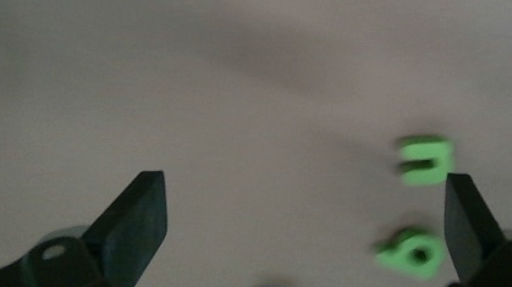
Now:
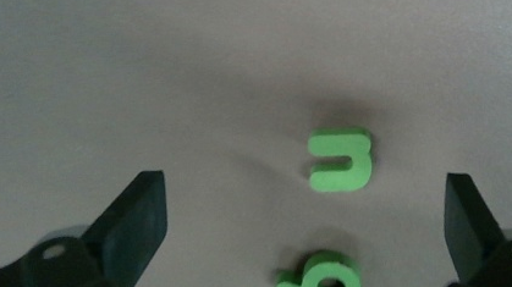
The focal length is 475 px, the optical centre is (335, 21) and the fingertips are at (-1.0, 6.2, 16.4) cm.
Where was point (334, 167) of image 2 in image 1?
[419, 167]
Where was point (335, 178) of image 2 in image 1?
[421, 175]
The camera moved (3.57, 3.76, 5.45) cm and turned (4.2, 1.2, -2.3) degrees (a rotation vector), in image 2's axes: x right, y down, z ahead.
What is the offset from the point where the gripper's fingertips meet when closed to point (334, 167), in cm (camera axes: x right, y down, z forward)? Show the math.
Same point in image 1: (419, 167)
Lens distortion: small
Corrected for the turn = (419, 167) rotated by (-4.2, -1.2, 2.3) degrees = (404, 209)
Parallax in x = 404 - 334 = 70 px
Pixels from centre = 404 - 335 = 69 px
Depth = (focal length * move right - pixels from centre * move ahead) / parallax = (475 * 3.57 - 69 * 5.45) / 70 = (1695.75 - 376.05) / 70 = 1319.7 / 70 = 18.9 cm
Right of the camera = (x - centre x) * depth / focal length = (334 - 335) * 18.9 / 475 = 0.0 cm
Down from the camera = (y - centre y) * depth / focal length = (167 - 21) * 18.9 / 475 = 5.8 cm
Offset = (right, down, depth) - fingertips = (0.0, 5.8, 18.9) - (-1.0, 6.2, 16.4) = (1.0, -0.4, 2.5) cm
Between the fingers? no
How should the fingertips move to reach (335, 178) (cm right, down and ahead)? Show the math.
Same point in image 1: (421, 175)
Lens distortion: small
Corrected for the turn = (421, 175) rotated by (-4.2, -1.2, 2.3) degrees = (406, 217)
Parallax in x = 406 - 335 = 71 px
Pixels from centre = 406 - 335 = 71 px
Depth = (focal length * move right - pixels from centre * move ahead) / parallax = (475 * 3.57 - 71 * 5.45) / 71 = (1695.75 - 386.95) / 71 = 1308.8 / 71 = 18.4 cm
Right of the camera = (x - centre x) * depth / focal length = (335 - 335) * 18.4 / 475 = 0.0 cm
Down from the camera = (y - centre y) * depth / focal length = (178 - 21) * 18.4 / 475 = 6.1 cm
Offset = (right, down, depth) - fingertips = (0.0, 6.1, 18.4) - (-1.0, 6.2, 16.4) = (1.0, -0.1, 2.0) cm
Between the fingers? no
